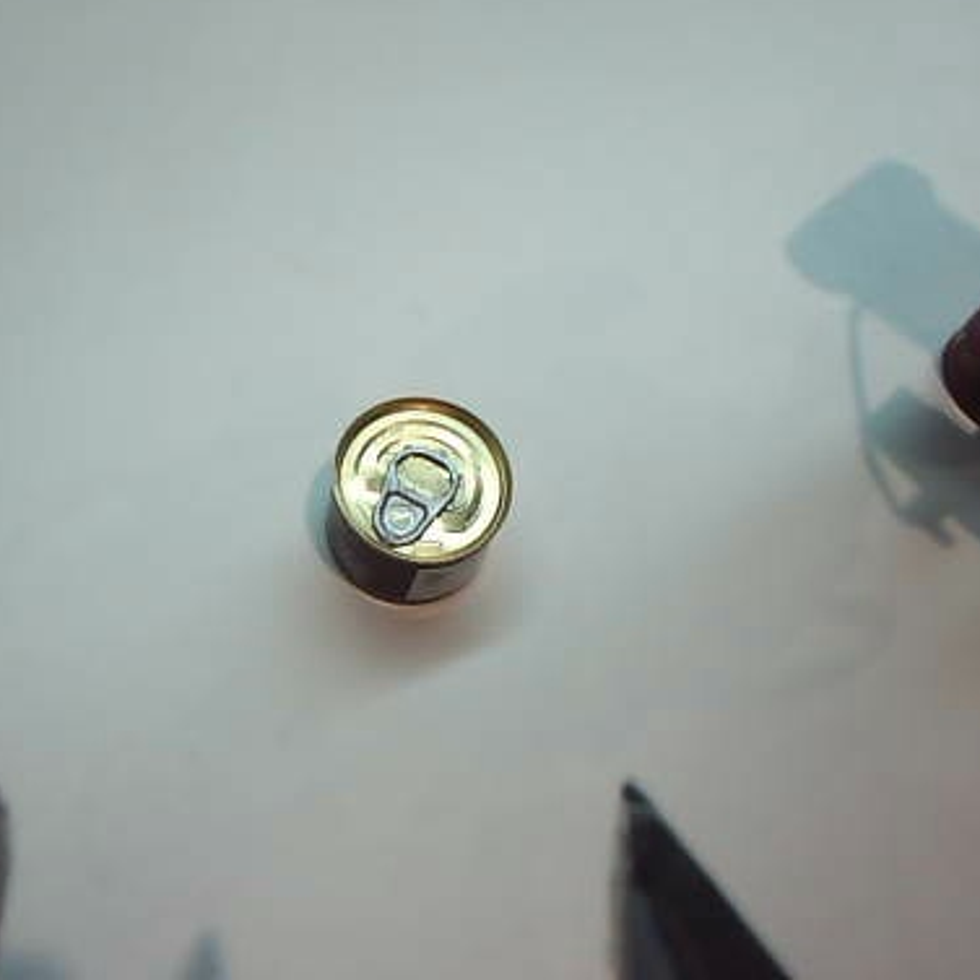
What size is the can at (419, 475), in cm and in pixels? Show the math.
Physical size ≈ 6.3 cm
Endpoints: (419, 399), (419, 601)
Apparent size = 601 − 399 = 202 px
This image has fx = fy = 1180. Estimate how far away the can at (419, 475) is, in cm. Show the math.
Distance = focal length × physical size / apparent size = 1180 × 6.3 / 202 = 36.8 cm
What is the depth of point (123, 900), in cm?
31.1
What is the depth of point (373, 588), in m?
0.359
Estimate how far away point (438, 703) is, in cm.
35.0
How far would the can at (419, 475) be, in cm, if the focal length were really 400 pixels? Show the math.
Distance = focal length × physical size / apparent size = 400 × 6.3 / 202 = 12.5 cm
